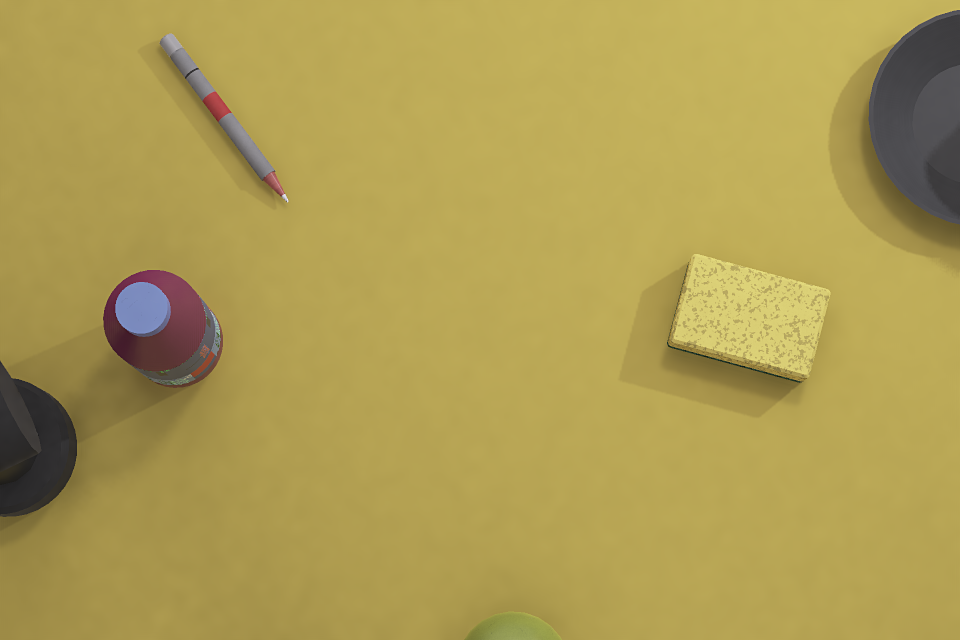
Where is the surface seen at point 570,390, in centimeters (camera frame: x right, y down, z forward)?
(5.8, 4.5, 135.8)

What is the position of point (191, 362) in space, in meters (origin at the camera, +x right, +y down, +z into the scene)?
(-0.175, 0.026, 1.289)

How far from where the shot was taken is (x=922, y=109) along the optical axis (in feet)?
4.528

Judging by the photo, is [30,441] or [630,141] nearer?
[30,441]

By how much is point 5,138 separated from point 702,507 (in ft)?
1.668

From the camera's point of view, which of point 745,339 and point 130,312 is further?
point 745,339

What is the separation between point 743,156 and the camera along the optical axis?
1.380 meters

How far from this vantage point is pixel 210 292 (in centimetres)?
136.8

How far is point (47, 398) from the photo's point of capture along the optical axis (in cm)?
132.5

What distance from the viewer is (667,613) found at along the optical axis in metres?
1.337

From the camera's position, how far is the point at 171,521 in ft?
4.416

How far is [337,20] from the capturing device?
139.4 cm

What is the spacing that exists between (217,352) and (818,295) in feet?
1.248

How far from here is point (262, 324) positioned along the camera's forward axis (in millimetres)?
1365

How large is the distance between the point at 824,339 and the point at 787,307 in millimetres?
42

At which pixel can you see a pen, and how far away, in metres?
(221, 113), 1.374 metres

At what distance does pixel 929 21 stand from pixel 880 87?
0.177 feet

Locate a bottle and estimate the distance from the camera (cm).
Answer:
(163, 328), 123.3 cm
